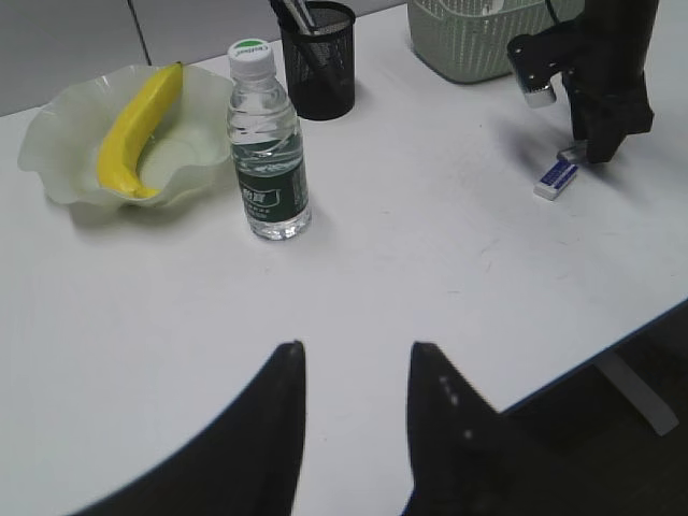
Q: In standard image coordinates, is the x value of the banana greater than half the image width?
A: no
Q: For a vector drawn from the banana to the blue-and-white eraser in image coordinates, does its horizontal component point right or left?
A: right
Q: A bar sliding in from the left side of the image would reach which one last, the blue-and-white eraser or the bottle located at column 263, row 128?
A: the blue-and-white eraser
